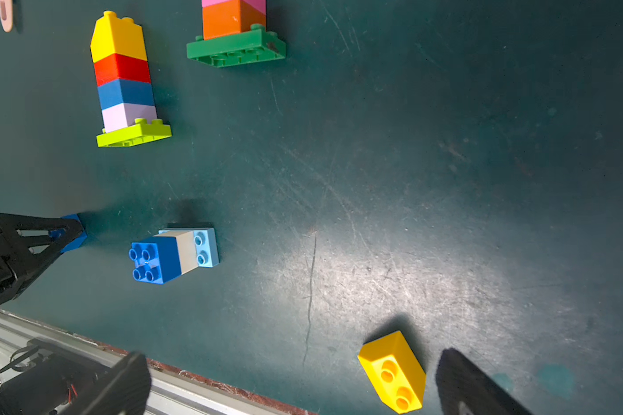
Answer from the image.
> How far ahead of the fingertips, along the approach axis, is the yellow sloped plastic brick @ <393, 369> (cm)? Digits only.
5.6
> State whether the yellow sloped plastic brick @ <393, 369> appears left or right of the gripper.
right
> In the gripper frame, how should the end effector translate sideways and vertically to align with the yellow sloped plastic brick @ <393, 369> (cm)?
6.3 to the right, 7.6 down
